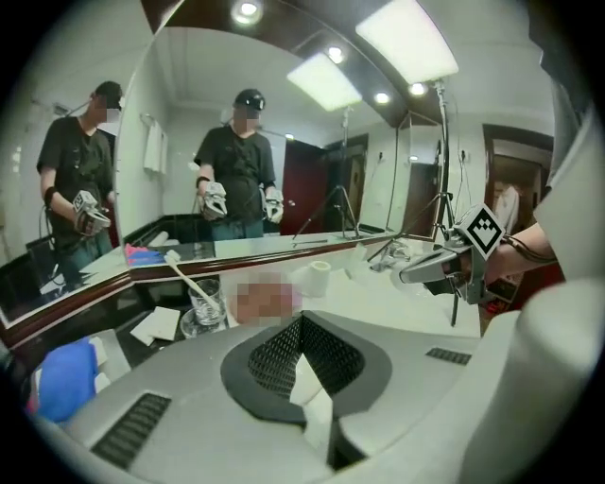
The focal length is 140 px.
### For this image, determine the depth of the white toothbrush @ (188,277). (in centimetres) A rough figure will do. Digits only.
30

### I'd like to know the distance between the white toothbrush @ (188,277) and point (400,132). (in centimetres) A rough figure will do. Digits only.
193

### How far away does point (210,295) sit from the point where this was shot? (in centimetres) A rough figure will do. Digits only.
31

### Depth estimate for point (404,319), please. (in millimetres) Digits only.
338

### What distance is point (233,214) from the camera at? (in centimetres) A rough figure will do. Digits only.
91

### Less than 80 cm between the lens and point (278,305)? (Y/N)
Y

